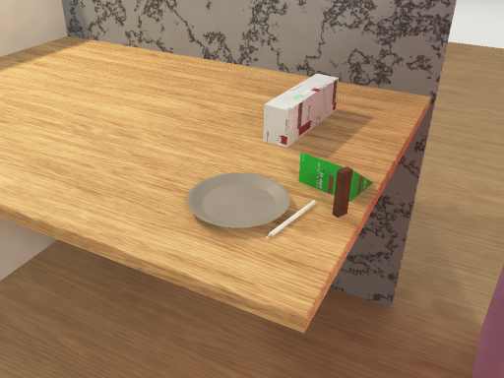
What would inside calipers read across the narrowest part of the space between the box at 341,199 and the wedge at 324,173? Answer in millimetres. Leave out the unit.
34

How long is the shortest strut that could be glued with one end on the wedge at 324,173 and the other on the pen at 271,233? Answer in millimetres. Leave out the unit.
47

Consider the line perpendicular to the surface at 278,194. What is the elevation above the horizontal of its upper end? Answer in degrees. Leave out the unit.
64

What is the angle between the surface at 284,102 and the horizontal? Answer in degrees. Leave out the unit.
0

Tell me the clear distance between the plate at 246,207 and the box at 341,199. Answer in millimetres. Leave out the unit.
75

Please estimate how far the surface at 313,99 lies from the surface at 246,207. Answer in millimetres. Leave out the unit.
376

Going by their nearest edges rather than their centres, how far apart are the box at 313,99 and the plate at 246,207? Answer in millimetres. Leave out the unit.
157

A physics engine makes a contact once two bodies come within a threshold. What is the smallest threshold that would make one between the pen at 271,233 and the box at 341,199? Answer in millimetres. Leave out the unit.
39

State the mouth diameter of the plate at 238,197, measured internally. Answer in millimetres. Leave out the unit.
173

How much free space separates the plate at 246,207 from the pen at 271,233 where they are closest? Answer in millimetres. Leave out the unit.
11

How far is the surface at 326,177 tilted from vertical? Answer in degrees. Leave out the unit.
0

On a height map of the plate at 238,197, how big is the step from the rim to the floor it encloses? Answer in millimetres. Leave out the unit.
11

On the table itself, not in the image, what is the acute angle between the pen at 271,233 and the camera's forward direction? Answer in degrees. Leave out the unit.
39

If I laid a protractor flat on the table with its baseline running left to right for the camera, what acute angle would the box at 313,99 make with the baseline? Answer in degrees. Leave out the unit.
57

